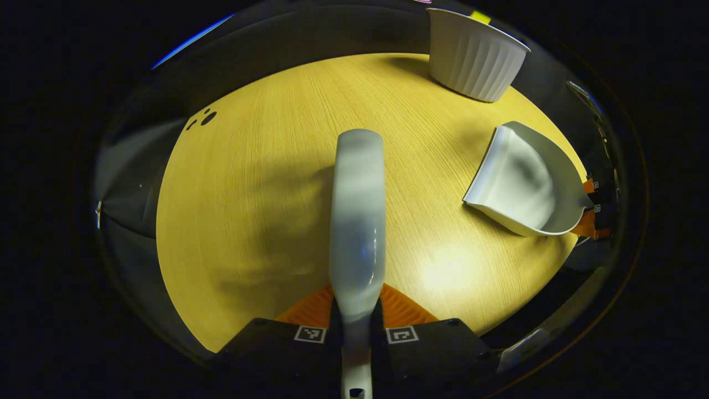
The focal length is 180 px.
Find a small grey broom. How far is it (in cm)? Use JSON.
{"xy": [358, 221], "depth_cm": 10.0}
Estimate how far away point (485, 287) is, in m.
0.119
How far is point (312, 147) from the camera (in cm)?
17.3
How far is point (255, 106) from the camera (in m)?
0.209
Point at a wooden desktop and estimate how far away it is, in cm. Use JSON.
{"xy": [249, 210], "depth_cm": 15.9}
